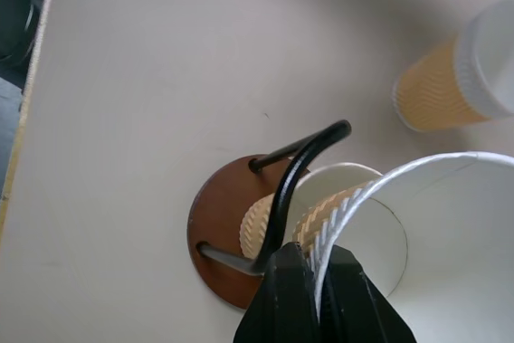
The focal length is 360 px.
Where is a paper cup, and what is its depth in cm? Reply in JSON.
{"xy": [480, 91], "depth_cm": 22.6}
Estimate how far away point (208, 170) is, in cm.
24.5
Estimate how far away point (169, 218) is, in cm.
23.4
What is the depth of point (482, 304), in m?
0.114
